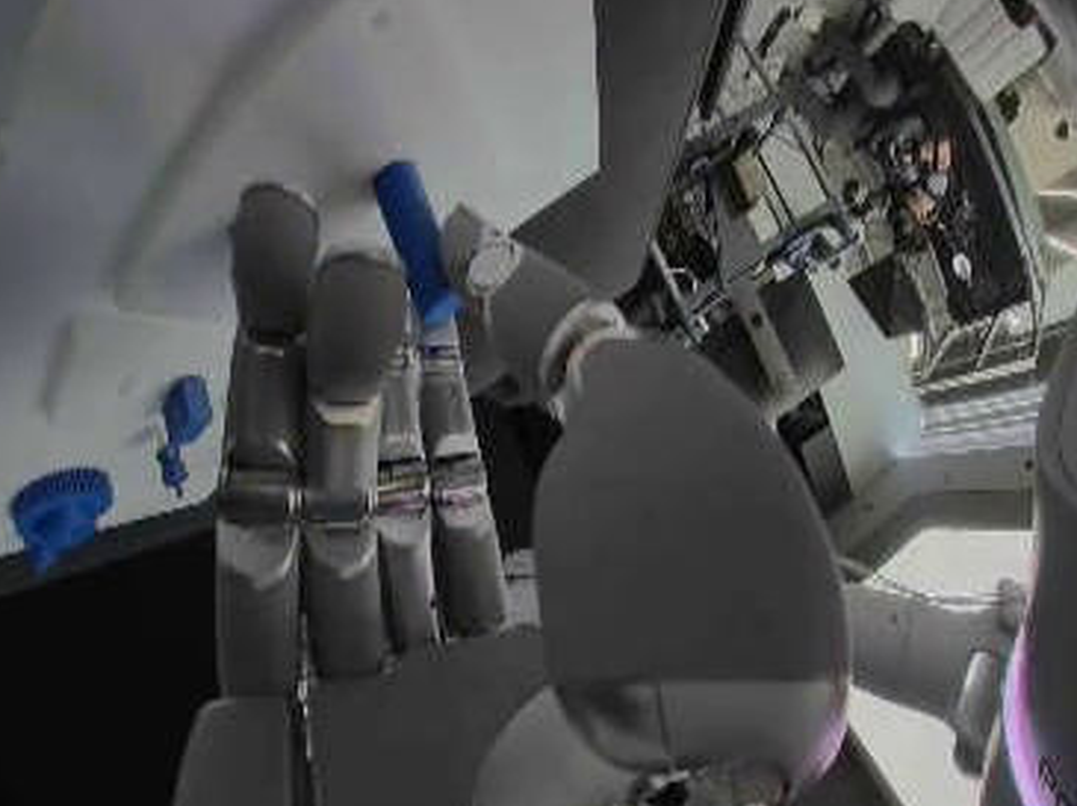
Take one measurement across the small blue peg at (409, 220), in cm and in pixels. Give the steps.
True size ≈ 4.5 cm
Endpoints: (390, 163), (442, 319)
Size in pixels = √((442 − 390)² + (319 − 163)²) = 164 px
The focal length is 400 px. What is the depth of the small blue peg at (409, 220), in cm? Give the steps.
Distance from the camera = focal length × true size / size in pixels = 400 × 4.5 / 164 = 11.0 cm
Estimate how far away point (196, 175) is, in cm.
7.6
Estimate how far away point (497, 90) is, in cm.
11.8
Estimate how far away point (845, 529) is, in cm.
250.9
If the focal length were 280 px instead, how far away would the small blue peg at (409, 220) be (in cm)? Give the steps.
Distance from the camera = focal length × true size / size in pixels = 280 × 4.5 / 164 = 7.7 cm
